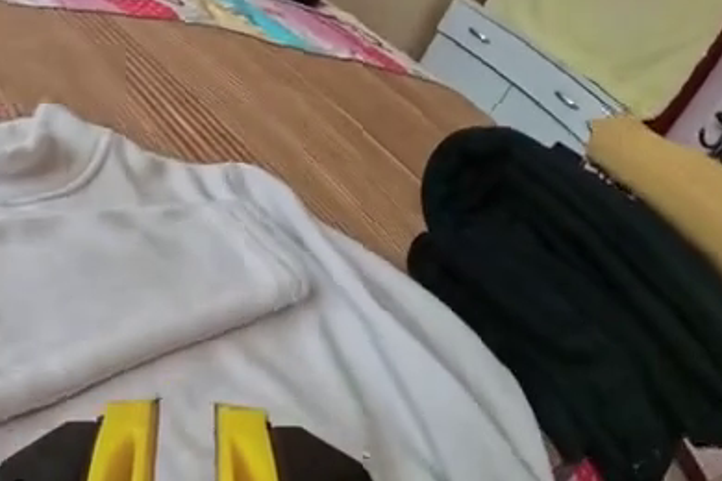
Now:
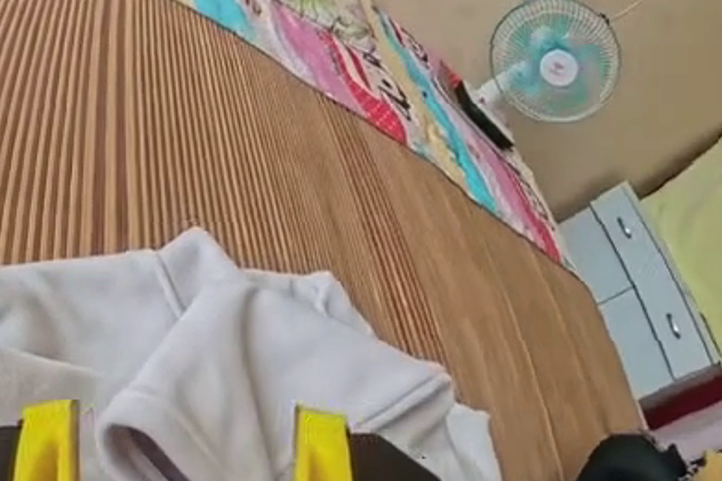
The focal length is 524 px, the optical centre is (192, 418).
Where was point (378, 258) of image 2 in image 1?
[146, 102]
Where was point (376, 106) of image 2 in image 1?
[137, 3]
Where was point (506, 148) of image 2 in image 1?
[315, 3]
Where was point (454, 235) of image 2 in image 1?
[248, 69]
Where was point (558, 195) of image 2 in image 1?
[402, 34]
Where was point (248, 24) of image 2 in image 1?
out of view
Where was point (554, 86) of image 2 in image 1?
out of view
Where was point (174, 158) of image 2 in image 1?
out of view
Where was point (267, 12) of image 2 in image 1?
out of view
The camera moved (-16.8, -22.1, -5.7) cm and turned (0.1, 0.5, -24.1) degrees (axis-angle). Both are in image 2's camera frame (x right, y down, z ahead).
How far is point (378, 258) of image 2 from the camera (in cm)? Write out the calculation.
Match in image 1: (146, 102)
Lens distortion: too large to triangulate
Depth ≈ 75.5 cm
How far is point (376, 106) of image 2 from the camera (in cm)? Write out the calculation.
Match in image 1: (137, 3)
Lens distortion: too large to triangulate
Depth ≈ 110.4 cm
